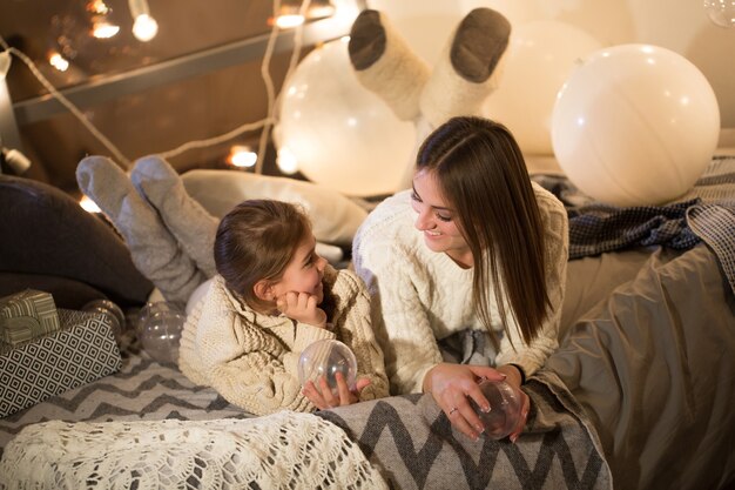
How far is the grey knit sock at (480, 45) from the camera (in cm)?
234.8
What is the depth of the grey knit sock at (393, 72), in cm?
254.3
